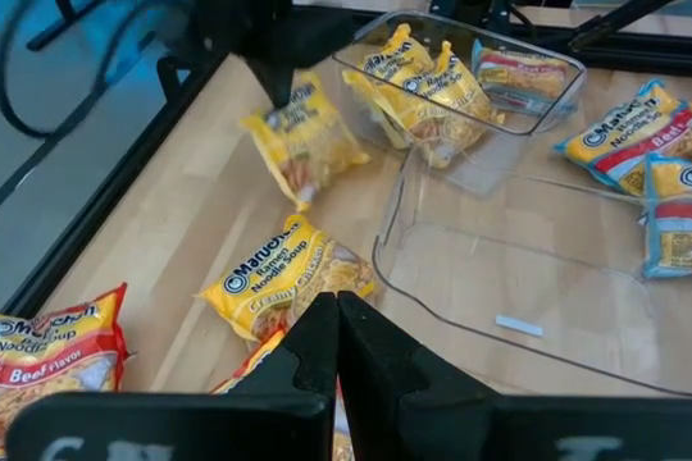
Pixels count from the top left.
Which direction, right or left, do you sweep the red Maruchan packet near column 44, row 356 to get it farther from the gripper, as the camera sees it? left
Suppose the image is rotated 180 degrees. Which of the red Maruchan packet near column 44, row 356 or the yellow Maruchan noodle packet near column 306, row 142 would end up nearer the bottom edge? the yellow Maruchan noodle packet
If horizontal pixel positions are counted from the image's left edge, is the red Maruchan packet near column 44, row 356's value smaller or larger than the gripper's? smaller
